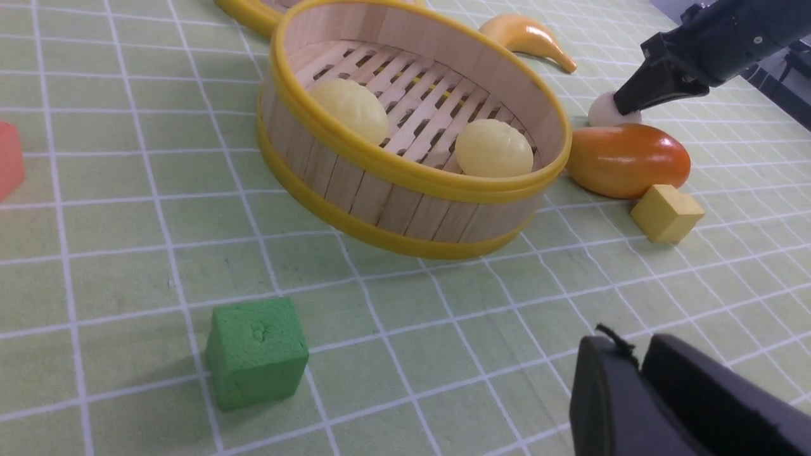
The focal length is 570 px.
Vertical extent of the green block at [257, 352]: 0.03 m.
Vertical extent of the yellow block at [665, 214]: 0.04 m.
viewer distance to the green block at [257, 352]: 0.24 m.
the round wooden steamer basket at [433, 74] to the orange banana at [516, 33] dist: 0.17 m.
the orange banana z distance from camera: 0.60 m.
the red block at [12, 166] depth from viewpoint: 0.29 m.
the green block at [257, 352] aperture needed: 0.05 m.
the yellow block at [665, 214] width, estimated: 0.04 m.
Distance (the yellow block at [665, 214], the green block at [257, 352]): 0.34 m.
